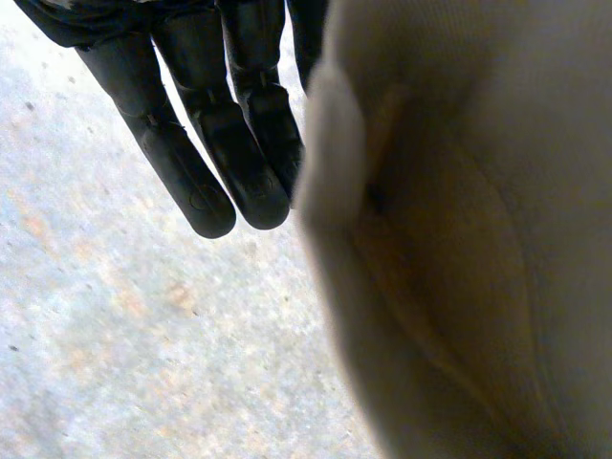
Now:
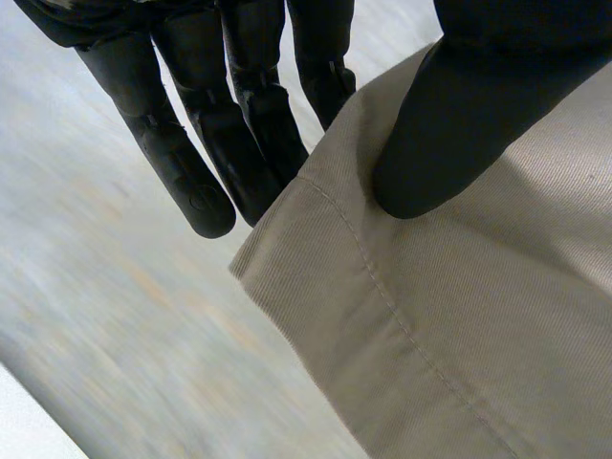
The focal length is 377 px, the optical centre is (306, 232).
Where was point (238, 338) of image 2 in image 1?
[127, 308]
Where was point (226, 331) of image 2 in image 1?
[115, 297]
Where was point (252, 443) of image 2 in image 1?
[113, 432]
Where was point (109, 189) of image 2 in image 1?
[19, 110]
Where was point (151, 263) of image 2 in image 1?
[47, 203]
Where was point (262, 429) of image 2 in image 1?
[129, 418]
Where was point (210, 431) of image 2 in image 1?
[66, 410]
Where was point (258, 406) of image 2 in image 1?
[131, 391]
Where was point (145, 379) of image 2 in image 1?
[2, 334]
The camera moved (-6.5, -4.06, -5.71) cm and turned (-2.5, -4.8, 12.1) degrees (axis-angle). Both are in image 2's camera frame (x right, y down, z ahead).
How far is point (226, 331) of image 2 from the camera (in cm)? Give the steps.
Same point in image 1: (115, 297)
Lens distortion: small
Corrected for the turn = (115, 297) rotated by (2.5, 4.8, -12.1) degrees = (169, 312)
Disparity in x = 169 − 226 = -57 px
Pixels from centre = 169 − 306 = -137 px
Depth = (focal length × move right − pixels from centre × move ahead) ÷ disparity = (377 × (-6.5) − (-137) × (-5.71)) ÷ (-57) = (-2450.5 − 782.27) ÷ (-57) = -3232.77 ÷ (-57) = 56.7 cm
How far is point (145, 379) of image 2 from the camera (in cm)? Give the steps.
Same point in image 1: (2, 334)
Lens distortion: small
Corrected for the turn = (2, 334) rotated by (2.5, 4.8, -12.1) degrees = (78, 365)
Disparity in x = 78 − 145 = -67 px
Pixels from centre = 78 − 306 = -228 px
Depth = (focal length × move right − pixels from centre × move ahead) ÷ disparity = (377 × (-6.5) − (-228) × (-5.71)) ÷ (-67) = (-2450.5 − 1301.88) ÷ (-67) = -3752.38 ÷ (-67) = 56.0 cm
